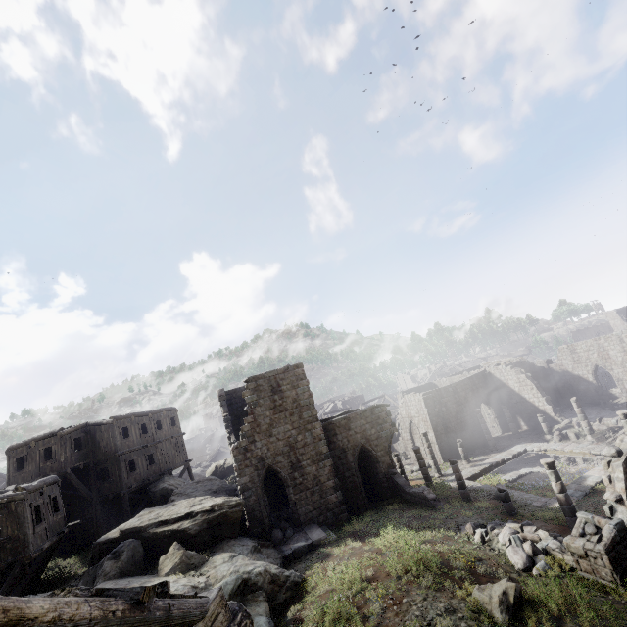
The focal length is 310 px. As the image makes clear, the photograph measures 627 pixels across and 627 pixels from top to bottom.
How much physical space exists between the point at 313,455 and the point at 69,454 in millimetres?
18540

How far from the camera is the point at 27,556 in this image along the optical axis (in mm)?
14359

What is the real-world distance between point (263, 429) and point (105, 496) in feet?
48.2

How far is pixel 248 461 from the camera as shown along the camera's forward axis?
19594 millimetres

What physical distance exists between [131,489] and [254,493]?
1241 cm

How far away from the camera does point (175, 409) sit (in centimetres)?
3403

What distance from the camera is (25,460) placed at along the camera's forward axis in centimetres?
2333

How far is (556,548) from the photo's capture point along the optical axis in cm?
1232

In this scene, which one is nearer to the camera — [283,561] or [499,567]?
[499,567]

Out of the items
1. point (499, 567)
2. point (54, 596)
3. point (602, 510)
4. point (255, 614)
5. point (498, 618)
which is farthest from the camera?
point (602, 510)

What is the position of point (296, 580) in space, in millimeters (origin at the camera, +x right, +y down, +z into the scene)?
(-743, 11576, 13594)

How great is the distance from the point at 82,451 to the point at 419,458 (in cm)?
2612

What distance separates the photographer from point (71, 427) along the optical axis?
80.2 ft

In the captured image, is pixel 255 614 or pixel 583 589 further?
pixel 255 614

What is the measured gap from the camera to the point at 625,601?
964 cm

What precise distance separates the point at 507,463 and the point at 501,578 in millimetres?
18321

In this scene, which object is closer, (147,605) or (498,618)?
(147,605)

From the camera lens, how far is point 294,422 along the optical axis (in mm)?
21062

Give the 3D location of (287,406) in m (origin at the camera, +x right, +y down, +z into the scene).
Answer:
(-1.76, 6.29, 21.30)

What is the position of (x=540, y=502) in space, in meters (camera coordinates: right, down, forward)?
(13.42, 11.16, 18.55)

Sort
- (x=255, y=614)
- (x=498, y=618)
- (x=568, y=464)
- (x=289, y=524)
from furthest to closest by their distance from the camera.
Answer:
1. (x=568, y=464)
2. (x=289, y=524)
3. (x=255, y=614)
4. (x=498, y=618)

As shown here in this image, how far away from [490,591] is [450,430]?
24.5 m

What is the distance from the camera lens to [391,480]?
2262cm
